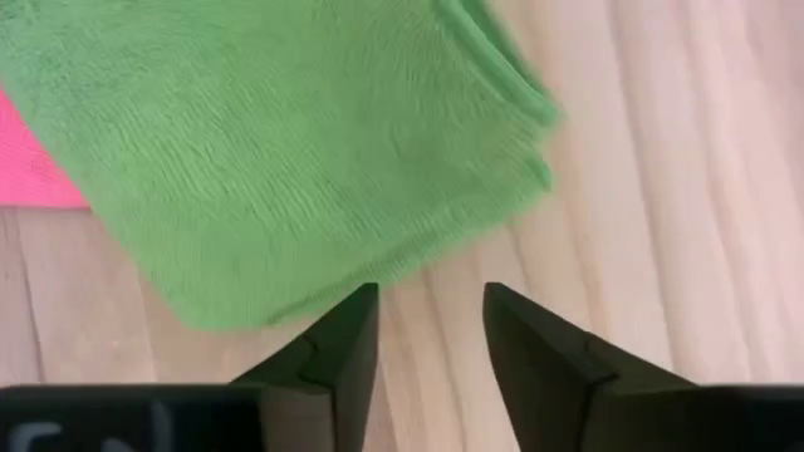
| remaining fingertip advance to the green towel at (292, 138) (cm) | 6.1 |
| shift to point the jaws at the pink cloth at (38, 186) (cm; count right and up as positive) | [-15.0, 1.6] |
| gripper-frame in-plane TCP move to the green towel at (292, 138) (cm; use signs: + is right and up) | [-5.1, 3.3] |
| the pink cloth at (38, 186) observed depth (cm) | 15.6 |
